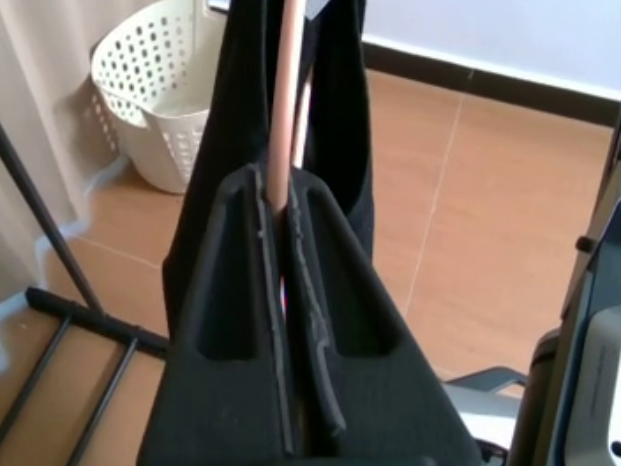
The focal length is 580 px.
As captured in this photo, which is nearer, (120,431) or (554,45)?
(120,431)

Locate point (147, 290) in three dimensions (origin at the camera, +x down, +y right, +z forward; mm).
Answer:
(134, -384, 1312)

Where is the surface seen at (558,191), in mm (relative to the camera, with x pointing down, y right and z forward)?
(-104, 596, 1491)

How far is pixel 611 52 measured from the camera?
1.432 meters

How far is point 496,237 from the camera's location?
141.7 cm

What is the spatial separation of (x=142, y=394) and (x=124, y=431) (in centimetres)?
8.0

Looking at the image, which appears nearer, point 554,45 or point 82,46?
point 82,46

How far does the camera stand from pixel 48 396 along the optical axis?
45.90 inches

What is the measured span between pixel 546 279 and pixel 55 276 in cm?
112.9

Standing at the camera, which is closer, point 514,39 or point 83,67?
point 83,67

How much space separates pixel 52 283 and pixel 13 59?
56.3cm

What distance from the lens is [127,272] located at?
1.336m

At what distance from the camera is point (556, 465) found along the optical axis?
316 mm

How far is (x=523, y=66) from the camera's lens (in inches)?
60.48

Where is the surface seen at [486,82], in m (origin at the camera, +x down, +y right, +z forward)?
(-0.405, 0.460, 1.593)

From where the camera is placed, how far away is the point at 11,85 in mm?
979

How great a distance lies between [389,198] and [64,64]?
0.825m

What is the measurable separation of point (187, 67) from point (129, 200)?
15.27 inches

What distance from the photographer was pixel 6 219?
1100 millimetres

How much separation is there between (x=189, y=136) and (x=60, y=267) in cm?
46.8

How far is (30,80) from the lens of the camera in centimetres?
101.9
